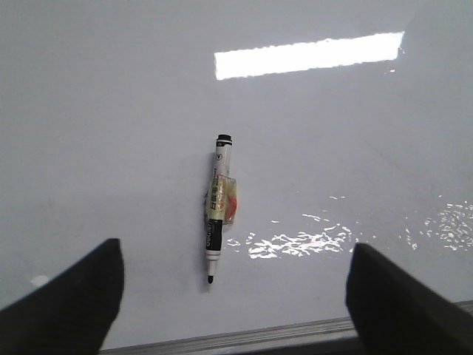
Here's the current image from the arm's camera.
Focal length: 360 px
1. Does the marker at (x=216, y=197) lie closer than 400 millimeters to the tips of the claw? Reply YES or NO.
YES
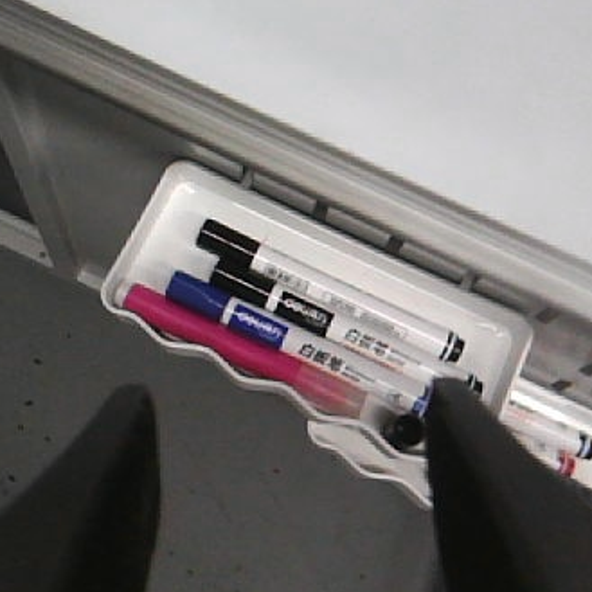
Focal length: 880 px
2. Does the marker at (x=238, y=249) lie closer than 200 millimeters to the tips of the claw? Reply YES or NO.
NO
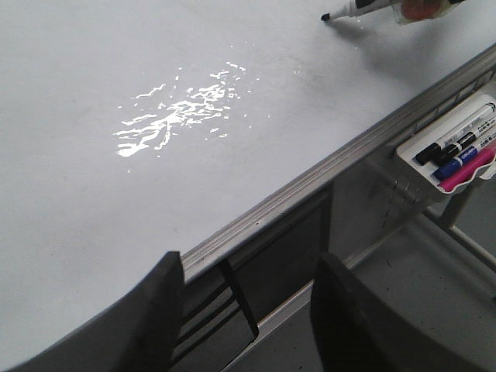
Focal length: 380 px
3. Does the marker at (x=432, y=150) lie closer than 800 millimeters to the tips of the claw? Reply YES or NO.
YES
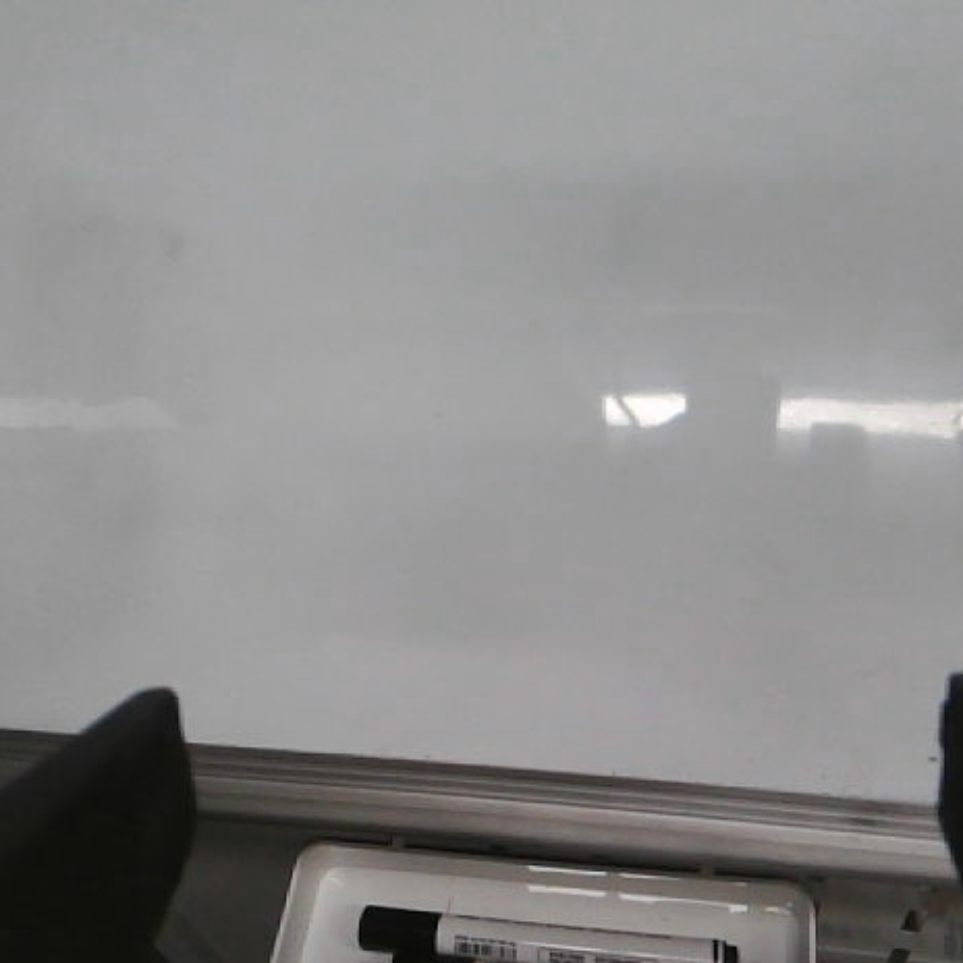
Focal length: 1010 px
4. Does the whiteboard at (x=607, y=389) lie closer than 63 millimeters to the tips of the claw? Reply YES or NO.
NO
